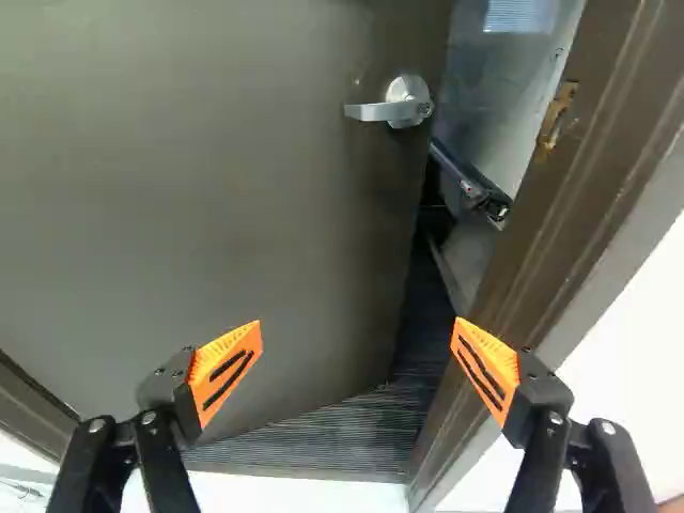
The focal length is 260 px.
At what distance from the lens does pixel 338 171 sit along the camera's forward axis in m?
0.492

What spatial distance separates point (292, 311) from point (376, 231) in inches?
11.67

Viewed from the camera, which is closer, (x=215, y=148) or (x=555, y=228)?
(x=555, y=228)

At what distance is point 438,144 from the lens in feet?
4.334

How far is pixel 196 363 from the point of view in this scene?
5.11 inches

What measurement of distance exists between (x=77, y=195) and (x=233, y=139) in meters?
0.253

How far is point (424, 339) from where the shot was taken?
49.05 inches

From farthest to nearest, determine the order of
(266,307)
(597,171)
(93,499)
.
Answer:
(266,307) → (597,171) → (93,499)

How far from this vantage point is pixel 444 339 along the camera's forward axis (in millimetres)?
1250

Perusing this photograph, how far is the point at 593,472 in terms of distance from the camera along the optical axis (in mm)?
97

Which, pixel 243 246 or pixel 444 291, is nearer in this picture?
pixel 243 246

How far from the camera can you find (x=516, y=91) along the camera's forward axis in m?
0.785

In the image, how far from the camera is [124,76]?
32.9cm

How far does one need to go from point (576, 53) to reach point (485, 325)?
28.3 cm

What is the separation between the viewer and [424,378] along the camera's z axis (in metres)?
1.091

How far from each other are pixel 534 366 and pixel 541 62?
942mm

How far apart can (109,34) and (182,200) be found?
223 millimetres

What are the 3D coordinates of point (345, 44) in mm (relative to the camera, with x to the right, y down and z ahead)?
(-8, -345, 388)

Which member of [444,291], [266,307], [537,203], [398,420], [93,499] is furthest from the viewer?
[444,291]

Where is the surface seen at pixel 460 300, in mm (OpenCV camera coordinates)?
(592, 183, 1375)

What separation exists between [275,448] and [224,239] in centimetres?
79.4

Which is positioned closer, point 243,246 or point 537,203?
point 537,203

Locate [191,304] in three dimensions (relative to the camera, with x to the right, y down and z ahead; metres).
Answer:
(-0.346, 0.081, 0.551)
